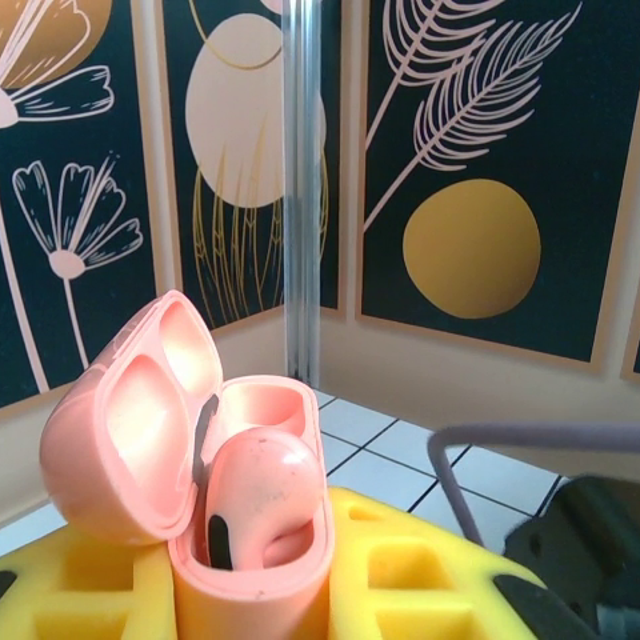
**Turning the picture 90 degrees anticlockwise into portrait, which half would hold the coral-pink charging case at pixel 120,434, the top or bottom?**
bottom

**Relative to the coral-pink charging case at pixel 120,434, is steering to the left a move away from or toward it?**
toward

